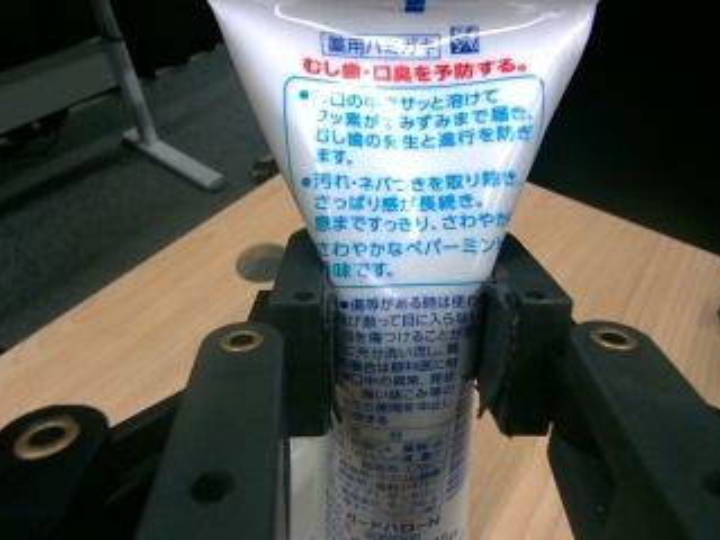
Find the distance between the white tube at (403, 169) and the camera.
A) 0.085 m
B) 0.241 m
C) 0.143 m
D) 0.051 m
A)

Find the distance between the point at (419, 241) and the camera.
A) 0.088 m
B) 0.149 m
A)

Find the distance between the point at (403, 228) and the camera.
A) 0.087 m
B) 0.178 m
A)

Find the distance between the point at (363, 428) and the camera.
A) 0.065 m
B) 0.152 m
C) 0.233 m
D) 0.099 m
D)

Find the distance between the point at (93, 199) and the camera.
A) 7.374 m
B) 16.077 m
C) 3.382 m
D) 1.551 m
D)

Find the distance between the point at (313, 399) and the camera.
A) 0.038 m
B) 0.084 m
B)

